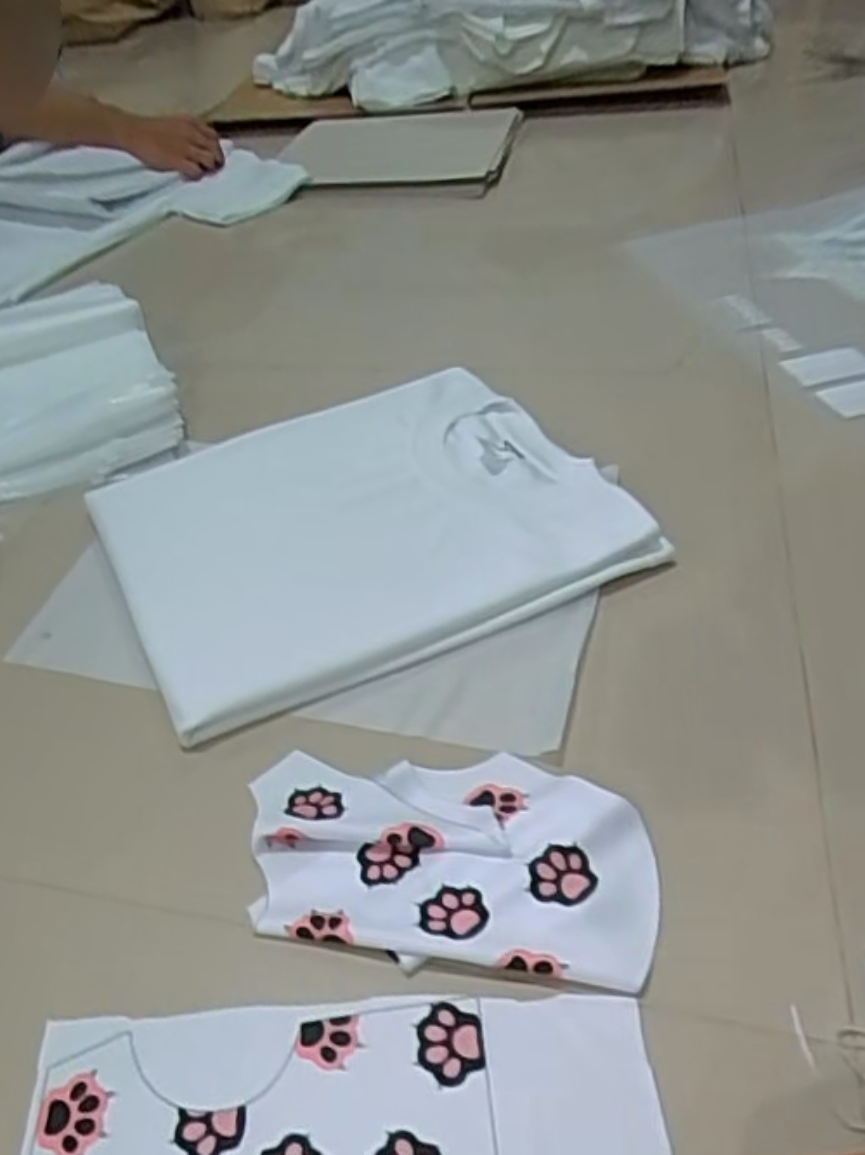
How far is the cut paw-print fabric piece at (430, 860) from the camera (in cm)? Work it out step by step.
Opposite edges: (251, 840), (660, 885)
True size ≈ 23.0 cm
Size in the image = √((660 - 251)² + (885 - 840)²) = 411 px
Focal length ≈ 970 px
Depth = focal length × true size / size in the image = 970 × 23.0 / 411 = 54.3 cm
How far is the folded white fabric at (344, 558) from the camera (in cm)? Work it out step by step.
Opposite edges: (154, 683), (639, 501)
True size ≈ 41.5 cm
Size in the image = √((639 - 154)² + (683 - 501)²) = 518 px
Depth = focal length × true size / size in the image = 970 × 41.5 / 518 = 77.7 cm
